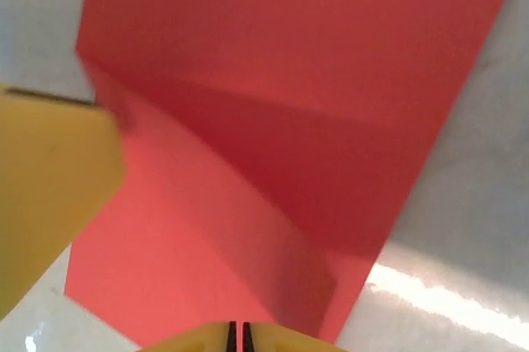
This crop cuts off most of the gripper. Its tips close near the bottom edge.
- What distance is the red paper at (x=305, y=20) from the robot's fingertips, in cm? Tell me briefly.
- My estimate: 7.3 centimeters.
